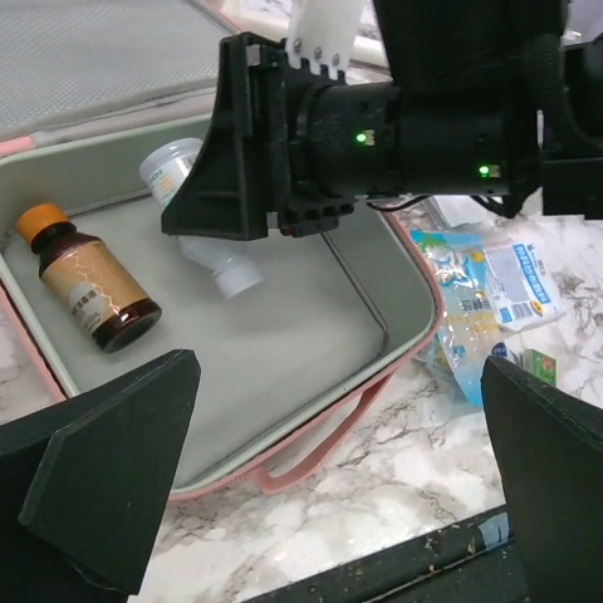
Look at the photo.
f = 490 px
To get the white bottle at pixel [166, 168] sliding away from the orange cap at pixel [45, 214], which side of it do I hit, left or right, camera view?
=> left
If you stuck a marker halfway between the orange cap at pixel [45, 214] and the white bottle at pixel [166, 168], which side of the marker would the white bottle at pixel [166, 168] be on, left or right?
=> right
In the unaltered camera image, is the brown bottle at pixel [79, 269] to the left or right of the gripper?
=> left
